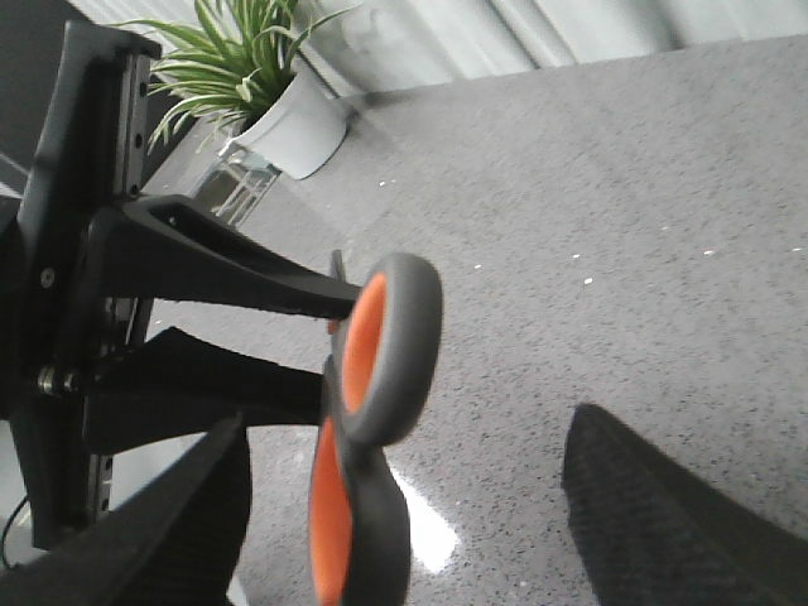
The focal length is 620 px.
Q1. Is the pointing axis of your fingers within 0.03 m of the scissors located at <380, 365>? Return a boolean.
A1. true

